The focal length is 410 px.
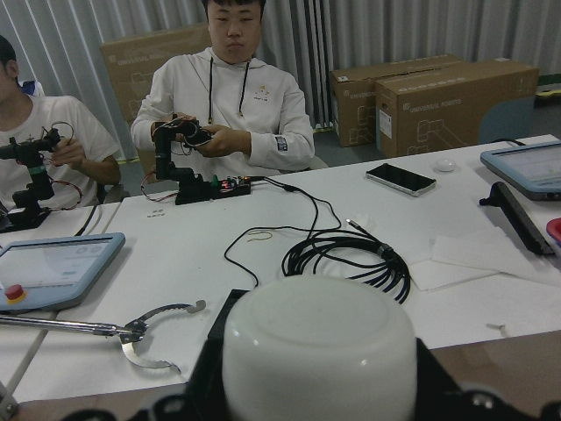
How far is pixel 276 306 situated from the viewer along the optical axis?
12.4 cm

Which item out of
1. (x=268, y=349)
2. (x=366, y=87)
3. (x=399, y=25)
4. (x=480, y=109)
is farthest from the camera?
(x=399, y=25)

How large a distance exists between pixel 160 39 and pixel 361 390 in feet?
9.200

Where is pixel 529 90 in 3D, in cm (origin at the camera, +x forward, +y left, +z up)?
(252.8, -153.6, 74.6)

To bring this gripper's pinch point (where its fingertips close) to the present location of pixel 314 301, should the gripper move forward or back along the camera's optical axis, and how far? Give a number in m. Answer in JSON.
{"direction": "back", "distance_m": 0.034}

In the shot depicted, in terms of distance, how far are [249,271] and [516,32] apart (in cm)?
337.2

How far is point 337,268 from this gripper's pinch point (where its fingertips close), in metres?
0.600

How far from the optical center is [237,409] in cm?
11.2

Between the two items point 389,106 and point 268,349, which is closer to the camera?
point 268,349

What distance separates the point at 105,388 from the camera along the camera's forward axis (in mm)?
596

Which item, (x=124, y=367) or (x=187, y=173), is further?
(x=187, y=173)

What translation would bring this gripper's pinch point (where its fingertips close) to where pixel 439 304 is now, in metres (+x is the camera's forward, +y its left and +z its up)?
(0.488, -0.238, -0.092)

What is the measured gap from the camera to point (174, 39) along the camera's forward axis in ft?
8.426

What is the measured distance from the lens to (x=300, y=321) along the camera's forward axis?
11.6cm

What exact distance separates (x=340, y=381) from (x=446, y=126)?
2732 mm

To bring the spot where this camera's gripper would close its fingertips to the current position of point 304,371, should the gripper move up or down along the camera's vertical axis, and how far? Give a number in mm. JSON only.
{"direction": "up", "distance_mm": 18}

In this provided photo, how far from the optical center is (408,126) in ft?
8.303

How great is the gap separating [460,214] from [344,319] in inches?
31.98

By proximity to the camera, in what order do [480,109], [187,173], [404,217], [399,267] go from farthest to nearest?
[480,109] → [187,173] → [404,217] → [399,267]

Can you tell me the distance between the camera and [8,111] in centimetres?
129.3

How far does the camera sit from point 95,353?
2.153 feet

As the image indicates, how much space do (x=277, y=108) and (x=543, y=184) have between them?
84.8cm

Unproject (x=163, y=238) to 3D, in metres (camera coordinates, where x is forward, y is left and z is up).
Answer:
(0.928, 0.270, -0.063)

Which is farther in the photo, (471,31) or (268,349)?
(471,31)

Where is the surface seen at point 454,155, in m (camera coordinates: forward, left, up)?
(1.078, -0.455, 0.145)

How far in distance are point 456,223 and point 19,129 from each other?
1.327 meters

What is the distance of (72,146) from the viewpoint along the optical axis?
3.750ft
